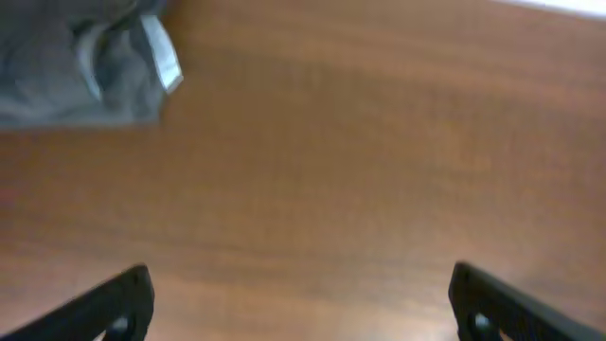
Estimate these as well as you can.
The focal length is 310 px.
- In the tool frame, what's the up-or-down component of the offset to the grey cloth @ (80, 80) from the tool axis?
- 1.8 cm up.
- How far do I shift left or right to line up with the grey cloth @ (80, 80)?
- 22.7 cm to the left.
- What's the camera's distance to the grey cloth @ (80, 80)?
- About 31.1 cm.
